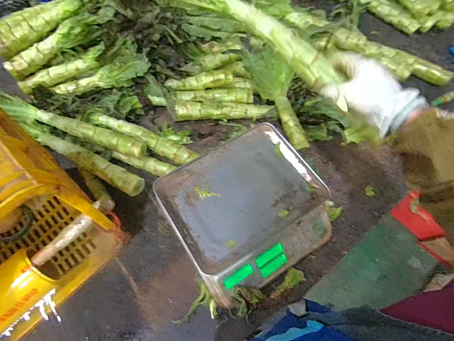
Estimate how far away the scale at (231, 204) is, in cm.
57.2
